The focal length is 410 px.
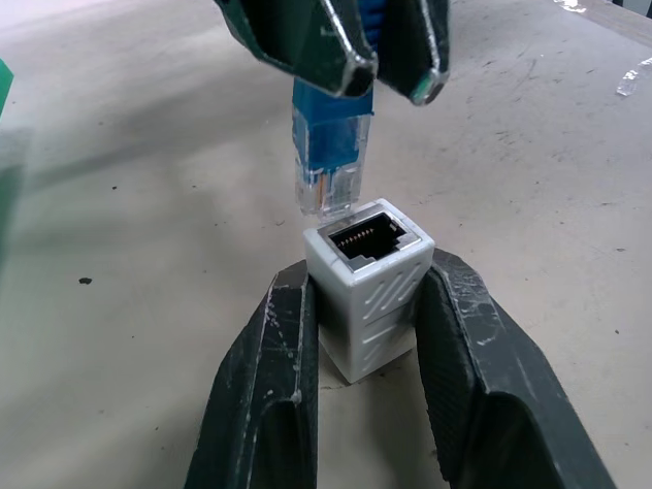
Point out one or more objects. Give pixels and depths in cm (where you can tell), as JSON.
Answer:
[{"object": "blue cable", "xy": [329, 167]}, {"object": "white coupler", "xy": [368, 282], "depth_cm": 7.1}]

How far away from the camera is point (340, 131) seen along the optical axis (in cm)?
7.0

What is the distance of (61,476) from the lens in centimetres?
8.1

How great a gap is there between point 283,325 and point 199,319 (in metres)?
0.043

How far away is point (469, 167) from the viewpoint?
0.130 meters

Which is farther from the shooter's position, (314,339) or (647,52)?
(647,52)

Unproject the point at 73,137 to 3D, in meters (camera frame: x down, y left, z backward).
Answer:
(-0.042, 0.099, -0.158)

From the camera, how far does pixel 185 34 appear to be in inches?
8.19

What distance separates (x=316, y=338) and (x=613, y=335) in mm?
69

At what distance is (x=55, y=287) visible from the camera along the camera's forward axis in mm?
111

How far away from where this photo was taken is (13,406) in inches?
3.56

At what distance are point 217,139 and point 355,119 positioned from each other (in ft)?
0.304

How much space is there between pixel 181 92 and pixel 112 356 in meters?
0.119

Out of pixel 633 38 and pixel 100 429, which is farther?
pixel 633 38

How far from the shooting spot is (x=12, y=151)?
155 millimetres

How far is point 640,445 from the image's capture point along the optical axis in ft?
0.255

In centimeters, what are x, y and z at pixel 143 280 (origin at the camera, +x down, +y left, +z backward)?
(1.0, 5.0, -11.1)
